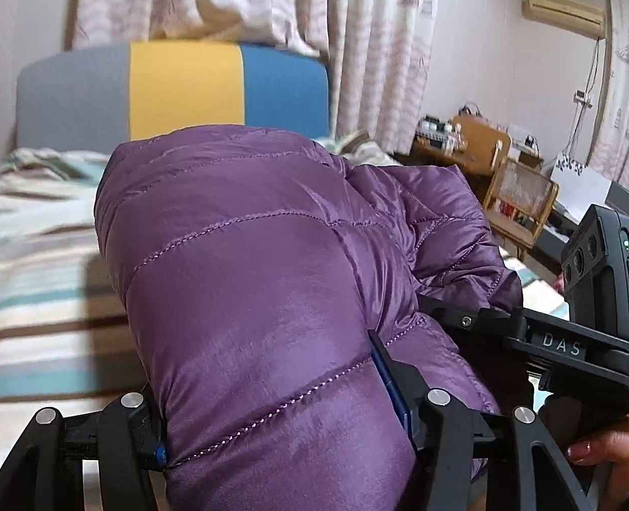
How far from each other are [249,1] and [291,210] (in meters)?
1.141

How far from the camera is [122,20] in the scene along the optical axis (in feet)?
2.306

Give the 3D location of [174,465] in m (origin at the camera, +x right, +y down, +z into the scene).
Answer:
(-0.035, 0.055, 0.061)

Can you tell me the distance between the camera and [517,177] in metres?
1.543

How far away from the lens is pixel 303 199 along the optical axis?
13.4 centimetres

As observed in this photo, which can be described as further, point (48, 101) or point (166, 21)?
point (166, 21)

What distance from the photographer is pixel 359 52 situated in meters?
1.131

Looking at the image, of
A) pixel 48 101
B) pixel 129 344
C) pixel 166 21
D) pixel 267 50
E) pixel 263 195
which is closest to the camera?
pixel 263 195

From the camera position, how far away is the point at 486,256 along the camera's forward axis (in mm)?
189

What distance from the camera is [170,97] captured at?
0.796 m

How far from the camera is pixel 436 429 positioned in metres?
0.068

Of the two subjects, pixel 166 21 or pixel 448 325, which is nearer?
pixel 448 325

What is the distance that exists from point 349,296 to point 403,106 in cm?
165.2

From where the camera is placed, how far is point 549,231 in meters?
1.886

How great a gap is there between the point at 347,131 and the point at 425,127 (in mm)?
753

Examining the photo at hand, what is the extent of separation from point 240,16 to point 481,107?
2056 millimetres

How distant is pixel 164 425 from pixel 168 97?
98.5cm

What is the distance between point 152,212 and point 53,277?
10.86 inches

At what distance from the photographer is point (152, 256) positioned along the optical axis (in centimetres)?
9.8

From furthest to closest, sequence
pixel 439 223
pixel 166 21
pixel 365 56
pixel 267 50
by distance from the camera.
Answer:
pixel 365 56
pixel 267 50
pixel 166 21
pixel 439 223

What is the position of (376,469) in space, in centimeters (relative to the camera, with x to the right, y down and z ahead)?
(1.6, 5.1, 6.1)

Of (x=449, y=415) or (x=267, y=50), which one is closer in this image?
(x=449, y=415)

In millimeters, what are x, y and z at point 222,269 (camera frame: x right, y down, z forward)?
(-28, 4, 94)
